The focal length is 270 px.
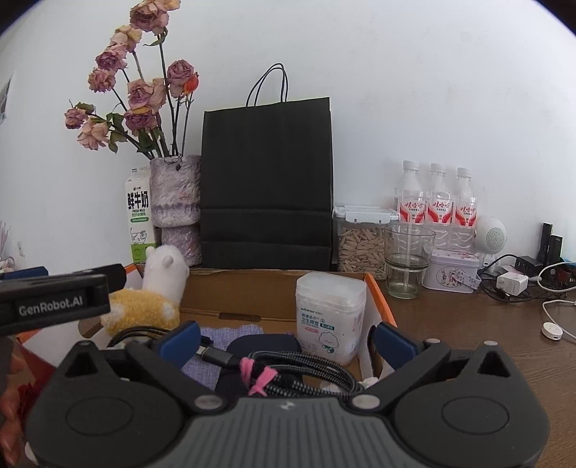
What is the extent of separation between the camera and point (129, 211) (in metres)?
0.55

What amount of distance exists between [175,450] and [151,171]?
1.892 ft

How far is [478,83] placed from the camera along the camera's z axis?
1.279 ft

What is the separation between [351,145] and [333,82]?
0.15 meters

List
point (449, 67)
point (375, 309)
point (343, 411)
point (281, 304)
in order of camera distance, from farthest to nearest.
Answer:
point (449, 67) → point (281, 304) → point (375, 309) → point (343, 411)

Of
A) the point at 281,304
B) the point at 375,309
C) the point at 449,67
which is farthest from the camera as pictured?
the point at 449,67

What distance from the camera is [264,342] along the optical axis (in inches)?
9.66

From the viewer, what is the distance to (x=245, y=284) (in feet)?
1.10

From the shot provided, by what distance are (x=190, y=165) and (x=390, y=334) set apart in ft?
1.66

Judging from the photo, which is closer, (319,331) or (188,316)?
(319,331)

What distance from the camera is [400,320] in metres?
0.34

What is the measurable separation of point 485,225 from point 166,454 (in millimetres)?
601

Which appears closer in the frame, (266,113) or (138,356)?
(138,356)

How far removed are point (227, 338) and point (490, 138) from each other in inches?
25.47

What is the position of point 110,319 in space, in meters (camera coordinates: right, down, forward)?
(-0.172, 0.057, 0.213)

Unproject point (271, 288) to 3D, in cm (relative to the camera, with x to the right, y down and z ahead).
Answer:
(-2.1, 3.5, 33.1)

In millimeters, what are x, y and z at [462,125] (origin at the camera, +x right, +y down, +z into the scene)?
(375, -291, 436)

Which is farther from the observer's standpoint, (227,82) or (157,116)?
(227,82)

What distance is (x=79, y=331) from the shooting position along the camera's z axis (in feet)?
0.72

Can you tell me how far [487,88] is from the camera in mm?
388

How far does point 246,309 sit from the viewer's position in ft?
1.14

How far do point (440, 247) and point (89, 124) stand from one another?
74.8cm

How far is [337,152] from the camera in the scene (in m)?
0.52
